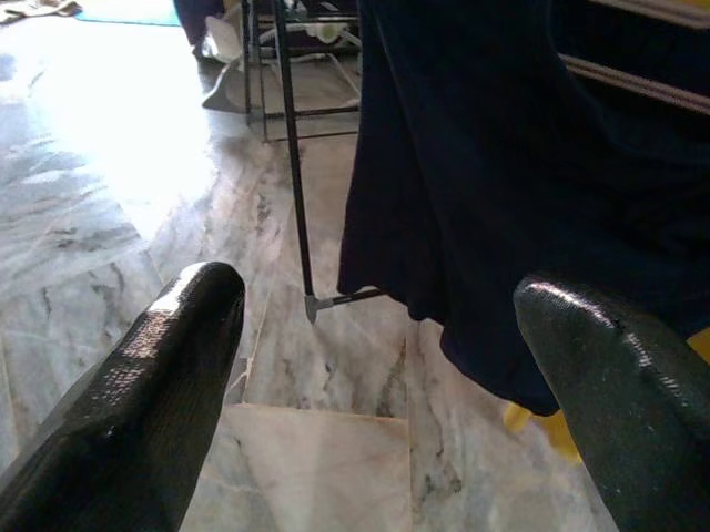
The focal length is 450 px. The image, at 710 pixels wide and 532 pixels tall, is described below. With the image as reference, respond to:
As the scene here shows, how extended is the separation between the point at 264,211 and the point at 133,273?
35.0 cm

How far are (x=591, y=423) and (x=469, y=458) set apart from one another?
812mm

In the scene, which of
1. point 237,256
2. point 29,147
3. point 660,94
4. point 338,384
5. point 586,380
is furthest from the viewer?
point 29,147

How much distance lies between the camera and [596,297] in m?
0.084

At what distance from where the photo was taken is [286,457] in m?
0.782

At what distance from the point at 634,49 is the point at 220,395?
1.063 ft

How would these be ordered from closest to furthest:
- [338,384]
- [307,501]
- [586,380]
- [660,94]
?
[586,380] < [660,94] < [307,501] < [338,384]

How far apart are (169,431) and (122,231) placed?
117.3cm

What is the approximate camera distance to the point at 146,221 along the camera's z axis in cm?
112.3

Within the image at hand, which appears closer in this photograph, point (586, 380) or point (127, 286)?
point (586, 380)

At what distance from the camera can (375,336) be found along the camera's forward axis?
0.962 metres

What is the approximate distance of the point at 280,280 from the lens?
1037 mm

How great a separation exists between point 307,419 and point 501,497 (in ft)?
1.176

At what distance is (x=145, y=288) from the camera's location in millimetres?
985

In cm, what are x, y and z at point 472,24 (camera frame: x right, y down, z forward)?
(7.1, -16.3, 30.4)

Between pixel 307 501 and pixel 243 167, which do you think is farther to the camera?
pixel 243 167

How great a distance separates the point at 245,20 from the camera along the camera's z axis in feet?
3.795

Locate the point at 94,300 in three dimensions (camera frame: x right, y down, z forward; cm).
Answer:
(-56.8, 6.9, 95.0)

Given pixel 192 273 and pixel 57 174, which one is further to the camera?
pixel 57 174

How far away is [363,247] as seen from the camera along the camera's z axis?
0.517 m

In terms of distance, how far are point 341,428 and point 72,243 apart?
29.94 inches

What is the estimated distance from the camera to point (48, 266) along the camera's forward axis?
0.999m

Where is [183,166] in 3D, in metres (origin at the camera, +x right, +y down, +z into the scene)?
(-0.513, -0.287, 1.281)
